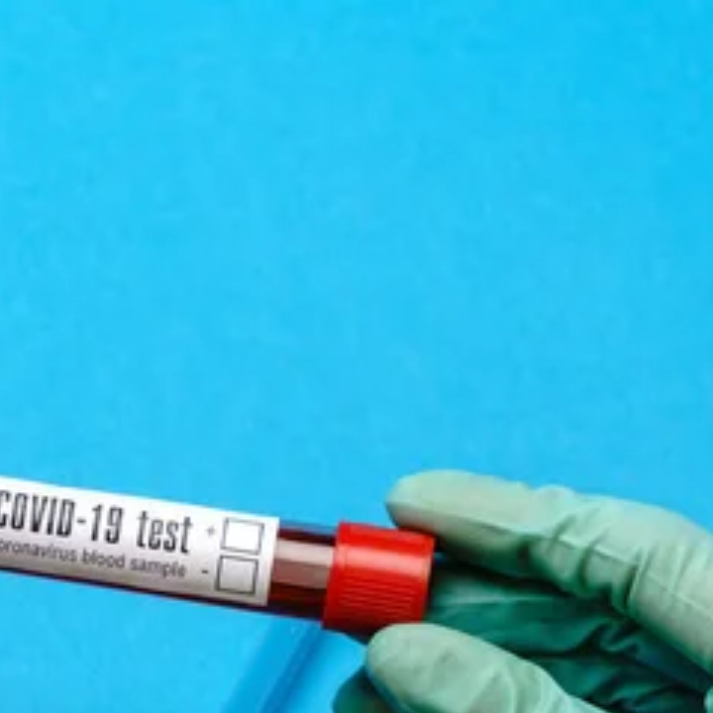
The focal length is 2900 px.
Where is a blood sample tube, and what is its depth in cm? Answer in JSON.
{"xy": [105, 539], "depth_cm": 45.2}
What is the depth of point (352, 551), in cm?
45.5
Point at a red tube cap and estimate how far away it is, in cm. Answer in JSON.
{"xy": [375, 577], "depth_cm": 45.5}
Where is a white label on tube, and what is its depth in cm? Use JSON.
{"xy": [123, 542], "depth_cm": 45.2}
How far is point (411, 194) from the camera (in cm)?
56.6
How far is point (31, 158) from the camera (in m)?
0.568
